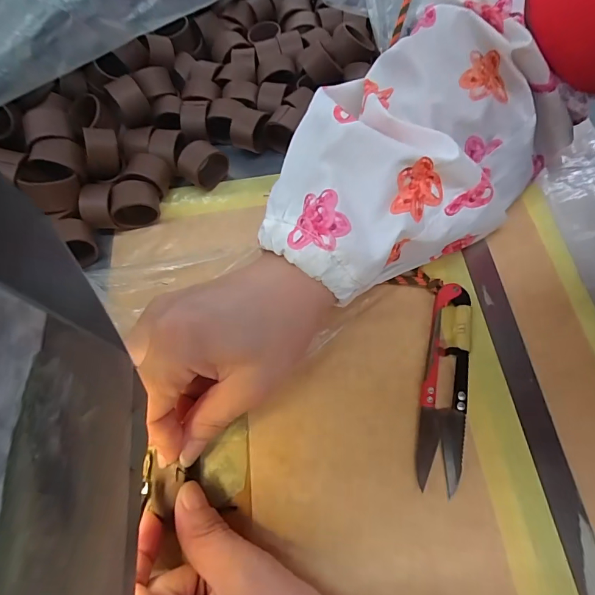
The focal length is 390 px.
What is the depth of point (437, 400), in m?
0.198
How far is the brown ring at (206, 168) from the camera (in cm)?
26.4
